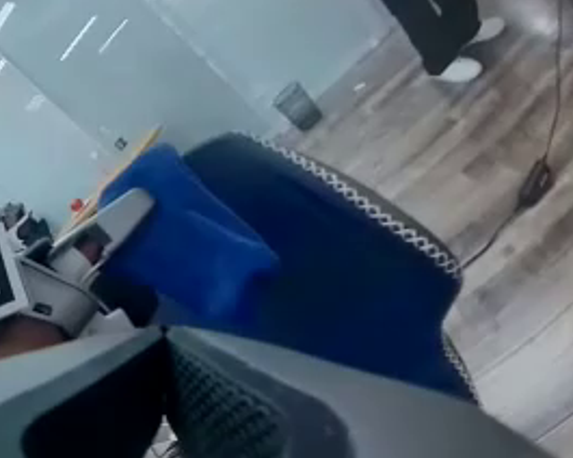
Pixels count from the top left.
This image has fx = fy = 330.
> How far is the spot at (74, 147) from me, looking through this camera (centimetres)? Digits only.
215.7
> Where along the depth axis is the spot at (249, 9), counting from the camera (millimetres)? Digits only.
1959
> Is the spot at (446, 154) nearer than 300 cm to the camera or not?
Yep
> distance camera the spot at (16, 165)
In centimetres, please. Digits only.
209.4
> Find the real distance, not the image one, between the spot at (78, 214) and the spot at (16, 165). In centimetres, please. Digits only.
132.0
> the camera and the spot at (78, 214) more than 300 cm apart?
Nope
